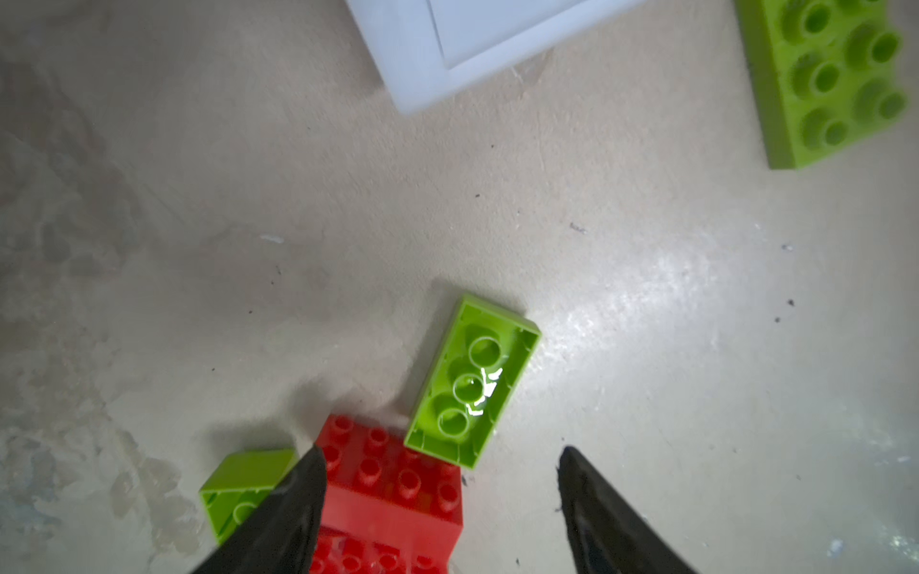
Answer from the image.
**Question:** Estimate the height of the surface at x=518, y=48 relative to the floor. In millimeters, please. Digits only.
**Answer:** 32

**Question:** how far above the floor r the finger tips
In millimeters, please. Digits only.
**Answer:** 46

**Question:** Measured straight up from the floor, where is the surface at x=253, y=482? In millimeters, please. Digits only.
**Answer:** 21

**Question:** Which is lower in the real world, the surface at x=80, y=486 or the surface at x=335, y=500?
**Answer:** surface at x=80, y=486

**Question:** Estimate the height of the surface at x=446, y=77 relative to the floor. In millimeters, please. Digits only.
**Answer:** 33

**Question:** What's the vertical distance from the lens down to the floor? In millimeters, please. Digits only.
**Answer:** 123

